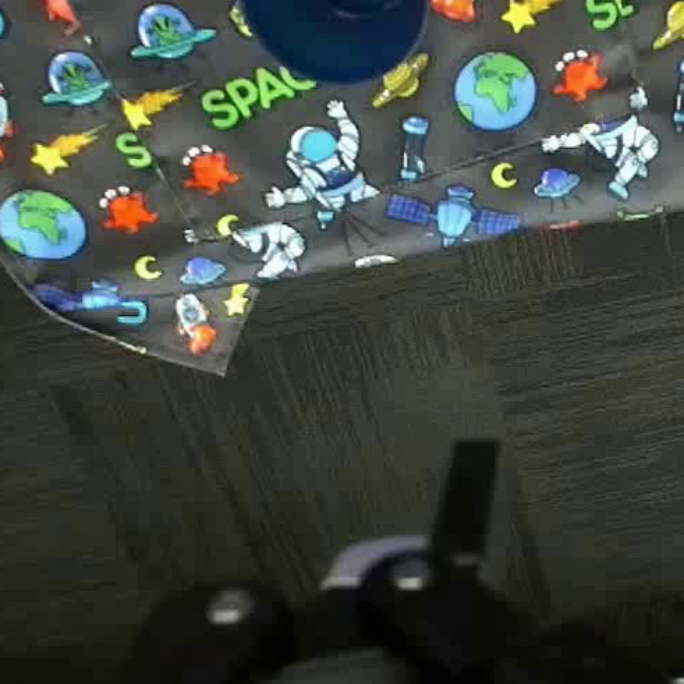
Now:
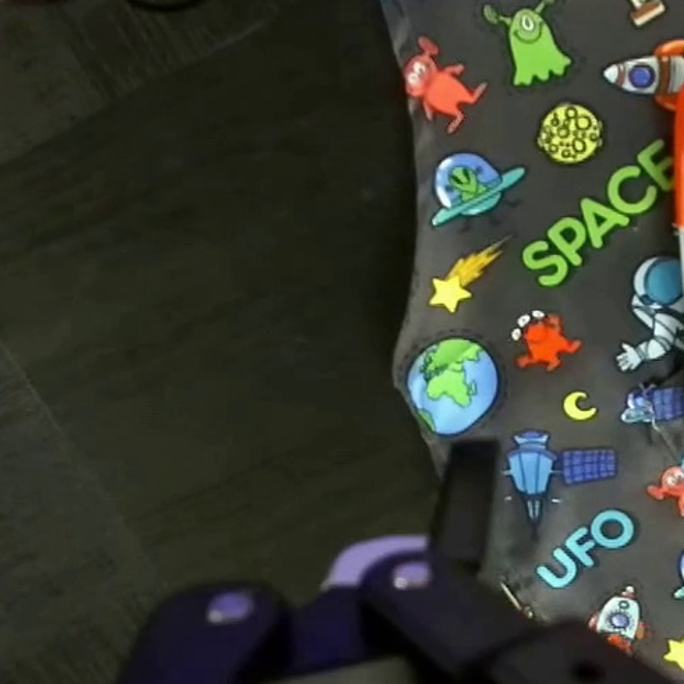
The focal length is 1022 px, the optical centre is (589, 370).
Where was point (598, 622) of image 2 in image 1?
out of view
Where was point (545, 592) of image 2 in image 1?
out of view
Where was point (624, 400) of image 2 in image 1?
out of view
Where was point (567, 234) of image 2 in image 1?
out of view
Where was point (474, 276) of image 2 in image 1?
out of view
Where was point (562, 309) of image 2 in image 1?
out of view
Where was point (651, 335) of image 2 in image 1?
out of view
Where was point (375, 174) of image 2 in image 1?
out of view
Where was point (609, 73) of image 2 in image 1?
out of view
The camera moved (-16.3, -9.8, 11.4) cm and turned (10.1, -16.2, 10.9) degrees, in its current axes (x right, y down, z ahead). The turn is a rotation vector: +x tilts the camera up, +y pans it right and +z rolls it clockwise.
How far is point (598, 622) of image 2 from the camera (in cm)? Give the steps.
Same point in image 1: out of view, so can't triangulate
Depth ≈ 45.6 cm
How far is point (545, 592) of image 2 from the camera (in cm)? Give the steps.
Same point in image 1: out of view, so can't triangulate
Depth ≈ 44.6 cm
